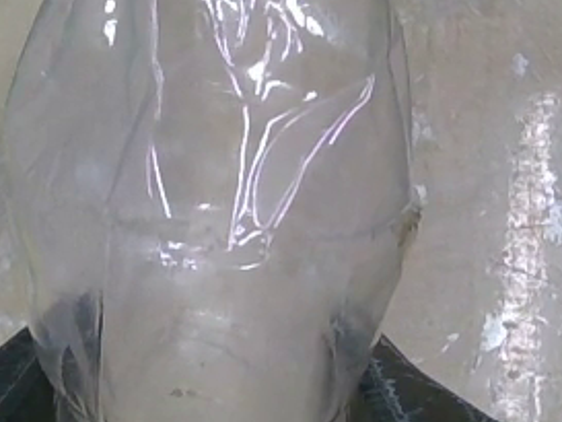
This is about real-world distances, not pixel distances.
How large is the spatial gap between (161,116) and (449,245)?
240mm

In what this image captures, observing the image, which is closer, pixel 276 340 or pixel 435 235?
pixel 276 340

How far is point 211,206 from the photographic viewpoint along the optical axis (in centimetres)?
8.4

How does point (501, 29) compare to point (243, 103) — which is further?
point (501, 29)

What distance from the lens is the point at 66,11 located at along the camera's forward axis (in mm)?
92

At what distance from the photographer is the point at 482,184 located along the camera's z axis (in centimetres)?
31.6

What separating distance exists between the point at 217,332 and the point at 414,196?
0.783 feet

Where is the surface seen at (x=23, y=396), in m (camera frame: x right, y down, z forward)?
(-0.032, 0.023, 0.098)

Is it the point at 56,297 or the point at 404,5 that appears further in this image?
the point at 404,5

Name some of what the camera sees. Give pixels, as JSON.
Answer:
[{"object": "clear bottle", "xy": [208, 161]}]

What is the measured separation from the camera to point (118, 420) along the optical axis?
9.1 cm

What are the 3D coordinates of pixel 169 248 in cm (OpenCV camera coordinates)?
(-1.2, 0.4, 8.5)

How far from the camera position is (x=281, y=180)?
8.5 centimetres

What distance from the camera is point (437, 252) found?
0.311 metres

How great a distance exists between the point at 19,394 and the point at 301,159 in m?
0.046

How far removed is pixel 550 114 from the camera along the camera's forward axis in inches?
12.64

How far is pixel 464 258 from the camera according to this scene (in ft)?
1.017
